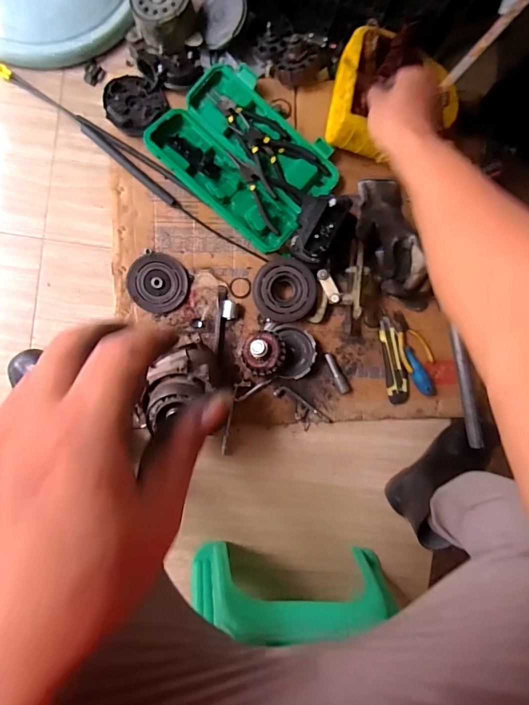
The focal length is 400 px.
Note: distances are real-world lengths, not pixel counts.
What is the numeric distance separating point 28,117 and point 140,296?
0.386 metres

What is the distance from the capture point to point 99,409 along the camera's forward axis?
143 millimetres

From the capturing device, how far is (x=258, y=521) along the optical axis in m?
0.765

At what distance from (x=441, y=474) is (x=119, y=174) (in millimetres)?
770

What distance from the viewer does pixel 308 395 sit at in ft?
2.469

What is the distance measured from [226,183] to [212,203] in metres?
0.048

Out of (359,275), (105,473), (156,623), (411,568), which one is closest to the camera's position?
(105,473)

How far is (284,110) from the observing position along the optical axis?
74.2cm

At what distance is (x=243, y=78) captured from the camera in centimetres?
71.6

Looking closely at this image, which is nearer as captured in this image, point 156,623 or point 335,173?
point 156,623

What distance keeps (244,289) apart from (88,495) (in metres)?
0.634

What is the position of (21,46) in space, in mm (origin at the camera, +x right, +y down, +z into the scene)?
(-434, -547, 718)

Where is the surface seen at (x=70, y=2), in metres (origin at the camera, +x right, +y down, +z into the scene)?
(-0.340, -0.613, 0.704)

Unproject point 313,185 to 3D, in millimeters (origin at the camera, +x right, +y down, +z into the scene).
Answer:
(91, -309, 742)

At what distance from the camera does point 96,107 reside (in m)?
0.718

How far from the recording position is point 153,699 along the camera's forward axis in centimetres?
31.6

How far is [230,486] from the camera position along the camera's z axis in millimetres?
750

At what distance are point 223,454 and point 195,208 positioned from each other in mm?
452

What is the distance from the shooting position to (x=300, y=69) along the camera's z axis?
704 mm

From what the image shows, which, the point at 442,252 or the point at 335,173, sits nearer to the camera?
the point at 442,252

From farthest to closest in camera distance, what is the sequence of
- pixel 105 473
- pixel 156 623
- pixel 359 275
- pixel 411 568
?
pixel 411 568
pixel 359 275
pixel 156 623
pixel 105 473

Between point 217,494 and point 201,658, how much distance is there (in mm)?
393

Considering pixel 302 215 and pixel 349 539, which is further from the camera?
pixel 349 539
